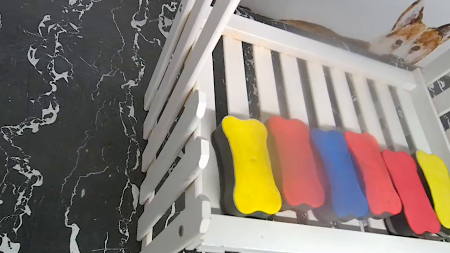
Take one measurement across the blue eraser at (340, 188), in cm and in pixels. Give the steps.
Actual size ≈ 7.2 cm
Edge pixels: (337, 130), (343, 220)
Apparent size = √((343 - 337)² + (220 - 130)²) = 90 px
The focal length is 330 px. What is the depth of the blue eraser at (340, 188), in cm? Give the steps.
Depth = focal length · actual size / apparent size = 330 · 7.2 / 90 = 26.4 cm
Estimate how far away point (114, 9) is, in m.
0.46
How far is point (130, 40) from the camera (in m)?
0.44
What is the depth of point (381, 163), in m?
0.28
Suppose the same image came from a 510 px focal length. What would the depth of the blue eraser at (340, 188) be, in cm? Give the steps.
Depth = focal length · actual size / apparent size = 510 · 7.2 / 90 = 40.8 cm
